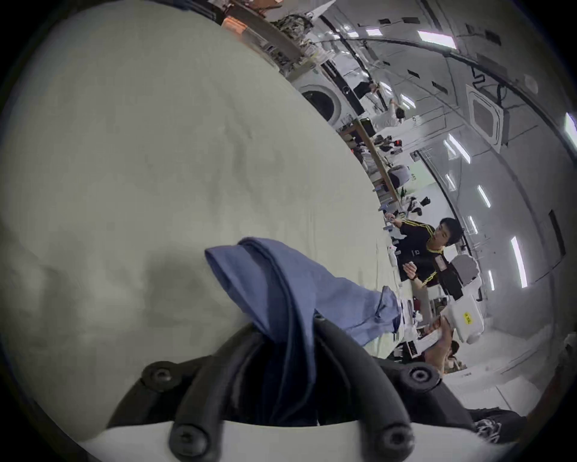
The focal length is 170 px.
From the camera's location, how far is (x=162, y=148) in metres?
0.133

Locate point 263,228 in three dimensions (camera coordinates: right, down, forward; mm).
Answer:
(-33, -4, 221)

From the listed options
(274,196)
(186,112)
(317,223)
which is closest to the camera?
(186,112)

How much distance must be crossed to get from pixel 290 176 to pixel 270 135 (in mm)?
100

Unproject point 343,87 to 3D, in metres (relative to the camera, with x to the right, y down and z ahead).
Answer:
(0.437, -1.142, 1.003)

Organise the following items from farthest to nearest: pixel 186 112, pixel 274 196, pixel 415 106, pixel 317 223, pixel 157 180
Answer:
1. pixel 415 106
2. pixel 317 223
3. pixel 274 196
4. pixel 186 112
5. pixel 157 180

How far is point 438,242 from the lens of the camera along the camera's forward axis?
978 mm

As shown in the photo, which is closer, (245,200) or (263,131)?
(245,200)

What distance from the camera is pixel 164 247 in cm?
12.2

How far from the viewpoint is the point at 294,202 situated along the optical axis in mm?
297

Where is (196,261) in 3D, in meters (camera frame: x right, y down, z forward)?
(-0.085, 0.027, 0.142)

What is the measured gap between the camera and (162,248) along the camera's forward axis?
120 millimetres

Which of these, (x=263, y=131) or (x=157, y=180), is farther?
(x=263, y=131)

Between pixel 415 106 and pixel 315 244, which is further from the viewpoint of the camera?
pixel 415 106

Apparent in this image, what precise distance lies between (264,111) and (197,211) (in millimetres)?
313

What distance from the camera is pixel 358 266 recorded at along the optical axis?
446mm

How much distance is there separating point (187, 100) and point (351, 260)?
1.554 ft

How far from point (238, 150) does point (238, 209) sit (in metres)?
0.099

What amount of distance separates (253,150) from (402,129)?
7.354m

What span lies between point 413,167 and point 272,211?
6.079 m

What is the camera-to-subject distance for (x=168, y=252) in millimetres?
123

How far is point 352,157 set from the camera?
3.451 feet

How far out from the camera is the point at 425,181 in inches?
149.30
